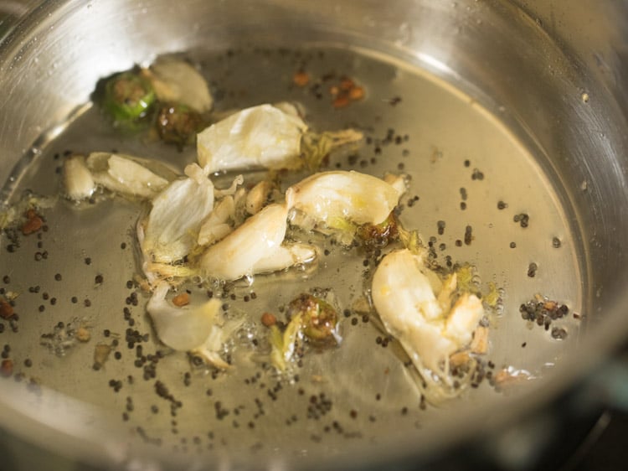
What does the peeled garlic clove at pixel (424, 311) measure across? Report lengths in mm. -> roughly 15mm
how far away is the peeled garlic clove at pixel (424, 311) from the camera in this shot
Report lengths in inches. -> It's 8.2in away.
